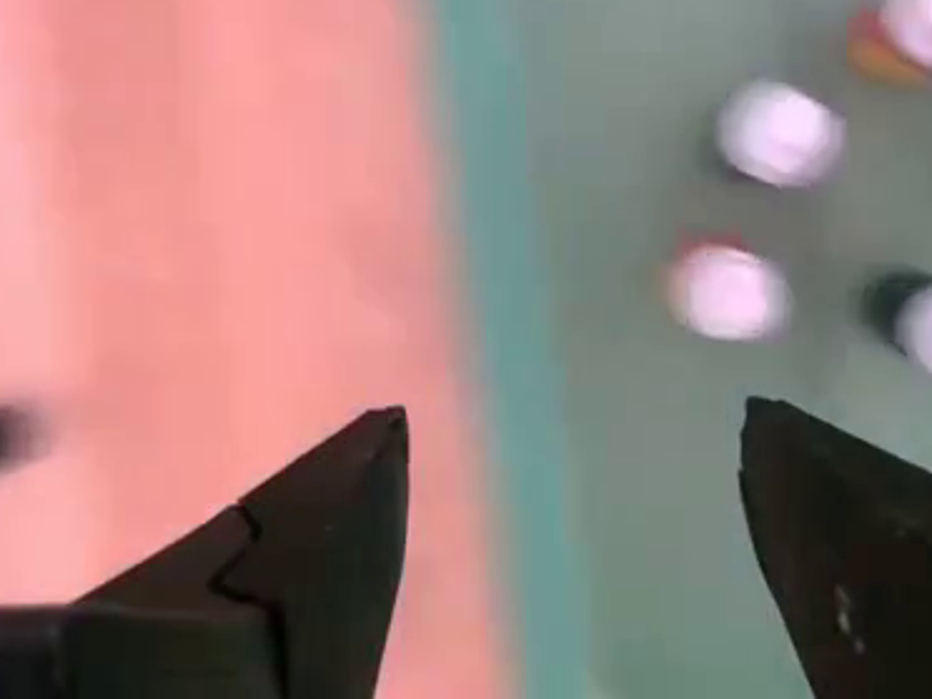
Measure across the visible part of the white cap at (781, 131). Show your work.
Physical size ≈ 1.8 cm
Endpoints: (758, 178), (801, 92)
Size in pixels = √((801 − 758)² + (178 − 92)²) = 96 px
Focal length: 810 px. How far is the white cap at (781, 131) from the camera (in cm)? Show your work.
Depth = focal length × physical size / size in pixels = 810 × 1.8 / 96 = 15.2 cm
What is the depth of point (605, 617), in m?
0.204
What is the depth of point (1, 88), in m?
0.206
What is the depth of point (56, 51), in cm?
20.3
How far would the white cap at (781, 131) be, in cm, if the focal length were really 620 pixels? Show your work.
Depth = focal length × physical size / size in pixels = 620 × 1.8 / 96 = 11.6 cm
